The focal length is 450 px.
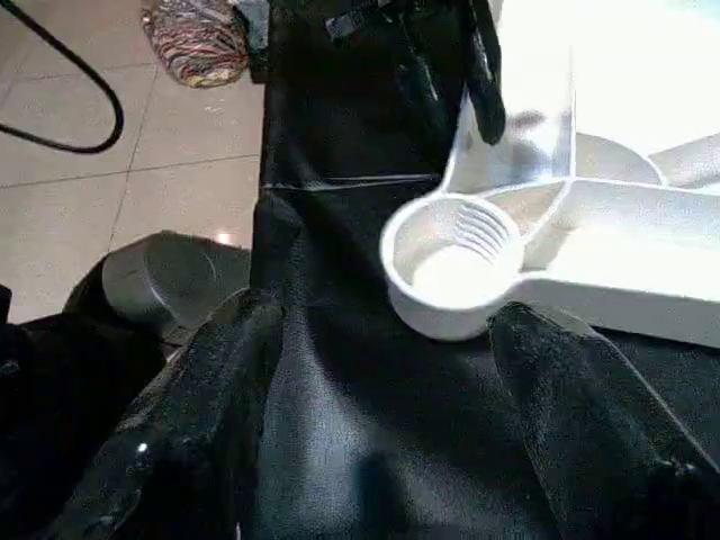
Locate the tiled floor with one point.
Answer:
(136,158)

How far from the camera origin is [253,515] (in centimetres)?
16.1

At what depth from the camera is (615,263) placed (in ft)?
0.669

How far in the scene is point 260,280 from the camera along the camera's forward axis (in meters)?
0.215

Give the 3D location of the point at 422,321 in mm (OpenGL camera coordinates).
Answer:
(28, -20, -183)

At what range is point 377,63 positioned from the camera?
300 millimetres

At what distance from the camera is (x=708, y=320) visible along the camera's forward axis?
6.62 inches

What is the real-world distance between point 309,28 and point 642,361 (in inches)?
11.96

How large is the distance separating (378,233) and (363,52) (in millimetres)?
158

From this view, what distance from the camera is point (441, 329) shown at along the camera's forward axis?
0.183 meters

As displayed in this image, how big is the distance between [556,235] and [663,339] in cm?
6.5

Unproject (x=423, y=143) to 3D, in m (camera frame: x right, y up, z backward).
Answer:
(0.040, 0.076, -0.256)

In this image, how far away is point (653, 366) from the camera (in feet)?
0.574

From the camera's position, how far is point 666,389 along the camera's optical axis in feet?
0.555
